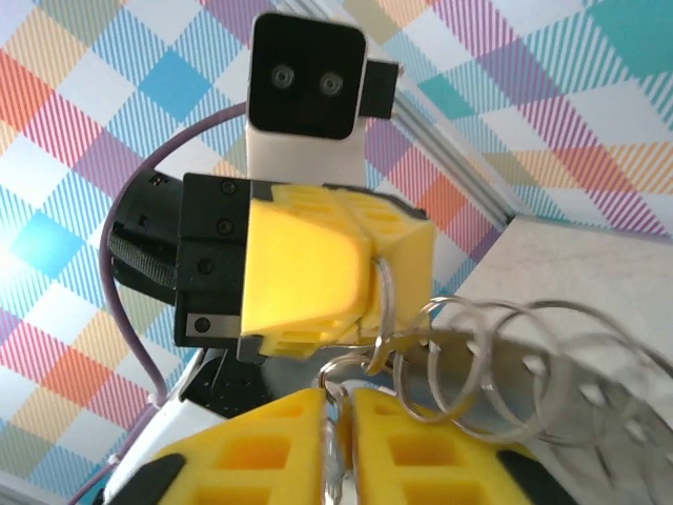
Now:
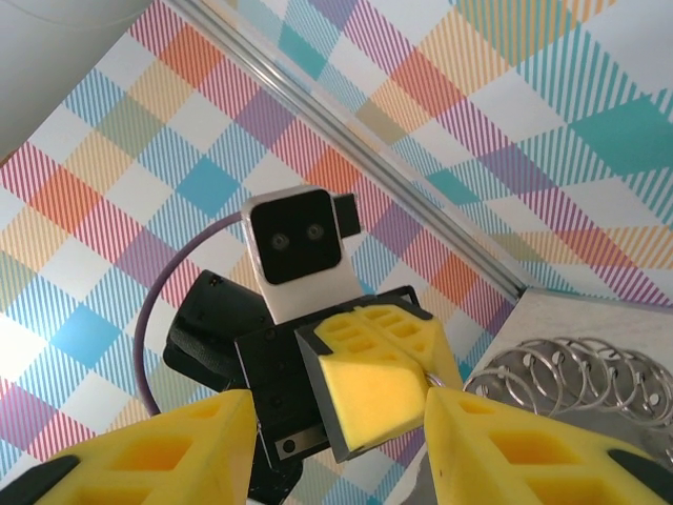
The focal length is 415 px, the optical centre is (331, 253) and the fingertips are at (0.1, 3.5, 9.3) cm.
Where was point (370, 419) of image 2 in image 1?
[280, 297]
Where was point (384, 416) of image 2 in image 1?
[298, 299]
